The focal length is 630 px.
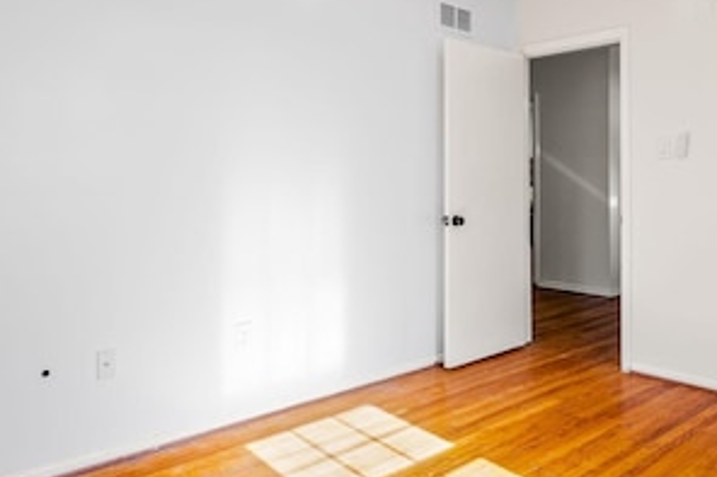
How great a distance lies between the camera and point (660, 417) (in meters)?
3.22

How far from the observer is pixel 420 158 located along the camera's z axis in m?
4.04

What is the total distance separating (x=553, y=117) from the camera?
6760 millimetres

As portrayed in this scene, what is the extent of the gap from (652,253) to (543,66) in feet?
12.0

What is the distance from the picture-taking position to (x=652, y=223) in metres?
3.78

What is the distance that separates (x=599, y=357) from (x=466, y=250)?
4.00 ft

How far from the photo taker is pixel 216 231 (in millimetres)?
3192

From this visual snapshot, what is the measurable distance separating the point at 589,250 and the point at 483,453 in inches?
167

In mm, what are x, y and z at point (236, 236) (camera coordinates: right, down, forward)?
(-604, -26, 3258)

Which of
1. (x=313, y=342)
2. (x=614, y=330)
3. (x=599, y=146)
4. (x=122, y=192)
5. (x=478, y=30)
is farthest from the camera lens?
(x=599, y=146)

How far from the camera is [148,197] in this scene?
297 centimetres

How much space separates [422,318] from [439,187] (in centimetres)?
87

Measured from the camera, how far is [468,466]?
9.08 ft

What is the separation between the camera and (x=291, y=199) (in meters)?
3.45

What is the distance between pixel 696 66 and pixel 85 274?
3.39m

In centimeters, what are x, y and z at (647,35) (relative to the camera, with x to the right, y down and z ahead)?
(179, -126, 365)

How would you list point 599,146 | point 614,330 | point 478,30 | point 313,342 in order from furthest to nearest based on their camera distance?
point 599,146, point 614,330, point 478,30, point 313,342

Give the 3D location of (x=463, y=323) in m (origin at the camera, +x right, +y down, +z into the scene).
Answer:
(0.71, 0.55, 4.17)

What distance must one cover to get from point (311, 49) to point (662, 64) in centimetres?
211

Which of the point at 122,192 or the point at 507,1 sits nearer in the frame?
the point at 122,192

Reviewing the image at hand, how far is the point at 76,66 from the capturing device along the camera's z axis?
273cm

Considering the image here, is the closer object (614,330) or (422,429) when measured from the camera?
(422,429)

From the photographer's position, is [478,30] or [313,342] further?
[478,30]
